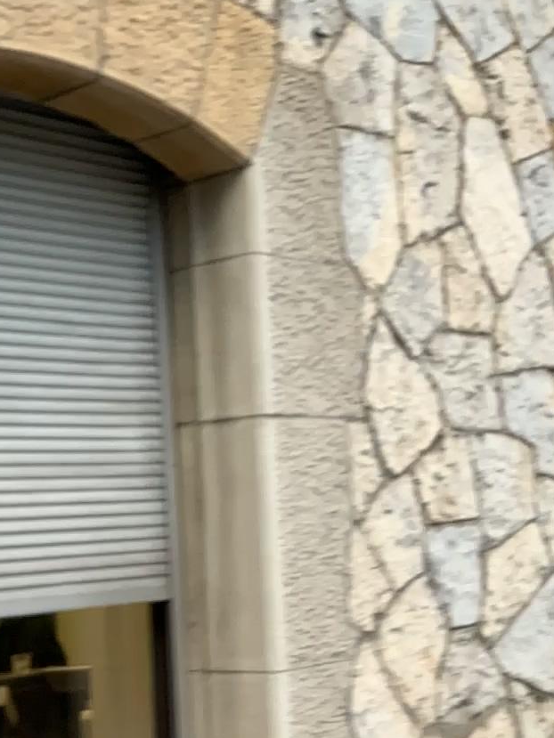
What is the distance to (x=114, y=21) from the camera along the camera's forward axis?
3.59 meters

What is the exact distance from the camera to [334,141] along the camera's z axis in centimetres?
419

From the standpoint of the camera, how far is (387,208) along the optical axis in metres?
4.30

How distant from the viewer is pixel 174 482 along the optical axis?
4032 millimetres

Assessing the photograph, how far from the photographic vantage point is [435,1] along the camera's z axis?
462 centimetres

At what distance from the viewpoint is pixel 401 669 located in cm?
410

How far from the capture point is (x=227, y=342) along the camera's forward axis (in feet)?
13.0

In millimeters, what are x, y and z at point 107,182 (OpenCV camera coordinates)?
(-471, -522, 4005)

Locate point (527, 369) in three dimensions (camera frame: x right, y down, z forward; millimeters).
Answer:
(830, -1, 4697)

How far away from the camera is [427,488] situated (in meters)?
4.32

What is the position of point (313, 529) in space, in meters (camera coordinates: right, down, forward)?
(0.10, 0.43, 3.88)

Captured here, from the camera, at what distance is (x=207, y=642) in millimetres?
3946
